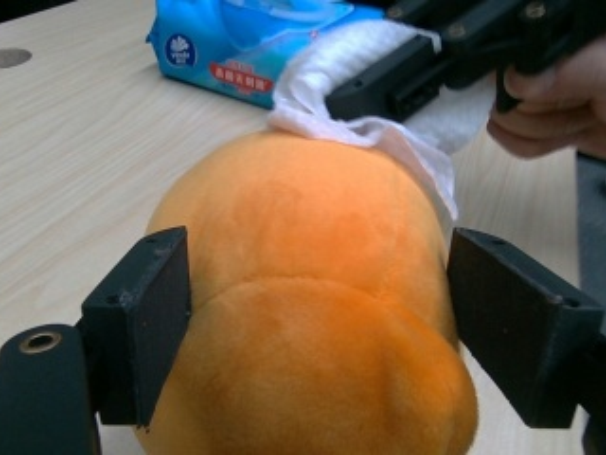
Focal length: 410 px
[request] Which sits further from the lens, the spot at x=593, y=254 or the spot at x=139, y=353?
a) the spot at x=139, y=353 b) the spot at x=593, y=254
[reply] b
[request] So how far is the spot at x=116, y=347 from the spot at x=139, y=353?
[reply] 0.004 m
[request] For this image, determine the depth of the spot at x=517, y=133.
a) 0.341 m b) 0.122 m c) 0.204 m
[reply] c
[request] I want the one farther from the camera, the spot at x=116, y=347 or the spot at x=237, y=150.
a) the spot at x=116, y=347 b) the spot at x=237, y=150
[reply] b
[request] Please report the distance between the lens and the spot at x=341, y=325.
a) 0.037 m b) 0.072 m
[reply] b
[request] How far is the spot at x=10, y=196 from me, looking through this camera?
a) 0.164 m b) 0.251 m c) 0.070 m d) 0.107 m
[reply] b
